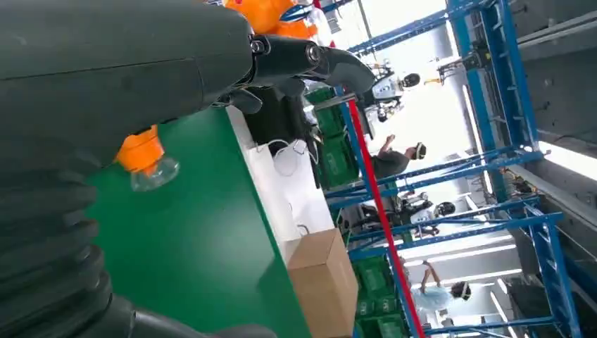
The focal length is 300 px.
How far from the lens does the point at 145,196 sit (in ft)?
1.378

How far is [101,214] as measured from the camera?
0.353 m

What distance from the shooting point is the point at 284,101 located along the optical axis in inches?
32.23

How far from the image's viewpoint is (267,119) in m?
0.785

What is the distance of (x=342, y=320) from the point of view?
767mm
